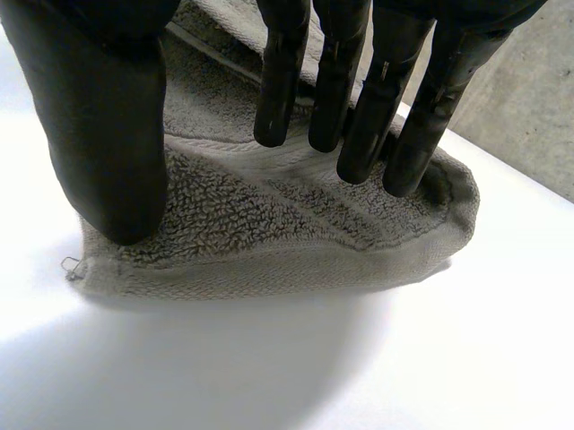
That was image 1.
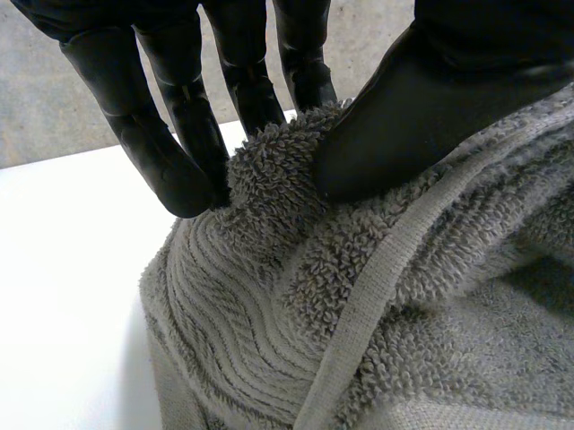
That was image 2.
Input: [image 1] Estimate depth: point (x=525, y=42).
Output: 55.0 centimetres
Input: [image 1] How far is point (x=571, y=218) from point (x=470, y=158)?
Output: 14.7 centimetres
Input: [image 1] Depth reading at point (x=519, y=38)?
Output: 55.4 centimetres
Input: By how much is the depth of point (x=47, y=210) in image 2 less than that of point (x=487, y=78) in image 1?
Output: 20.7 centimetres
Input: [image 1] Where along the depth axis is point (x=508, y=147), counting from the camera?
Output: 58.7 centimetres
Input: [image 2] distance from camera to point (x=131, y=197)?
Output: 38.9 centimetres
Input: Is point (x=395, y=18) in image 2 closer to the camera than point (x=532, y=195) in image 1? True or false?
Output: false
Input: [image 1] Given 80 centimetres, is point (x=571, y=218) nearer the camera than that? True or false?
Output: true
